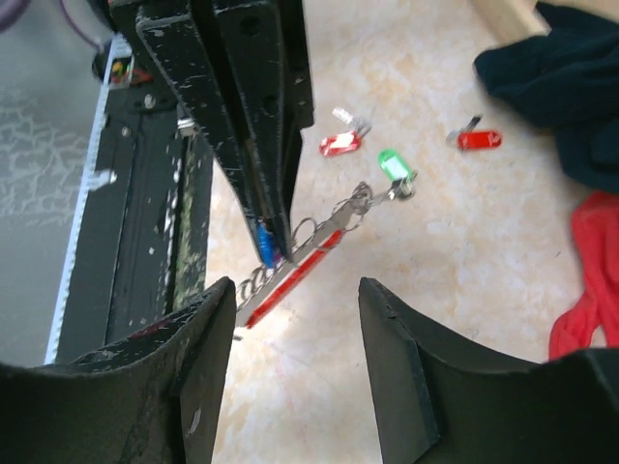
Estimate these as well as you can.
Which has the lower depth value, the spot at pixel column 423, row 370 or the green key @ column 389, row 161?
the spot at pixel column 423, row 370

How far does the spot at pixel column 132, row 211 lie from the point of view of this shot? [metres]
0.443 m

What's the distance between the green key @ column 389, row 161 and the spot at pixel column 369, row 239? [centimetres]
9.3 cm

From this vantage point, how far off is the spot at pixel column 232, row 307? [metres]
0.139 m

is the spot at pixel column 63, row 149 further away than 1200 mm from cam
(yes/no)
no

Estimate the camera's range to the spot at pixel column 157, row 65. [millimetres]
144 mm

